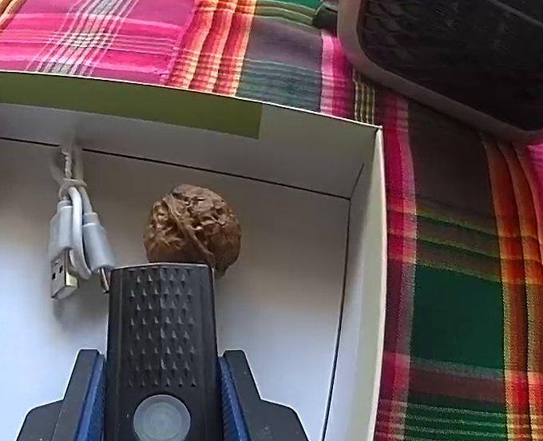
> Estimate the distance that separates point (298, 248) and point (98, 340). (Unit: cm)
6.8cm
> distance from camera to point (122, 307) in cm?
11.5cm
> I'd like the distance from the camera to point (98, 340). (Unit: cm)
13.1cm
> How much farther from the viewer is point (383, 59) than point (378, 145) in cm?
5.3cm
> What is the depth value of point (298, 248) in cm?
15.8cm
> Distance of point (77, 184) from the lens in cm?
14.6cm
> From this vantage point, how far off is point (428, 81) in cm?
19.4cm
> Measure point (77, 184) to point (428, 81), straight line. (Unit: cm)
14.5cm
